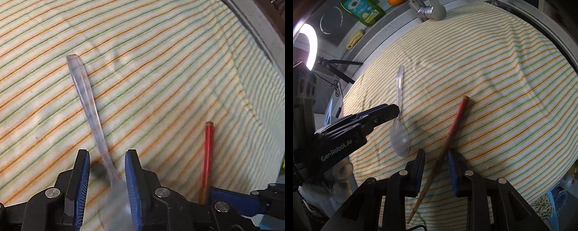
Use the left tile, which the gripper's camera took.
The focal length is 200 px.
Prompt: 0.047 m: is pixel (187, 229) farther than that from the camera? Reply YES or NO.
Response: YES

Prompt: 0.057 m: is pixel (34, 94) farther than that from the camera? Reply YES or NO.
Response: YES

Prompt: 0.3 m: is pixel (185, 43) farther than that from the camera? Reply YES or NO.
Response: NO

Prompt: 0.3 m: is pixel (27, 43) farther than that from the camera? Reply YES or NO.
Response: NO

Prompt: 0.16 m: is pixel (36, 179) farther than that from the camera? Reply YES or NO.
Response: NO

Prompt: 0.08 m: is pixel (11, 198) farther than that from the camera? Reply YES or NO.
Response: YES

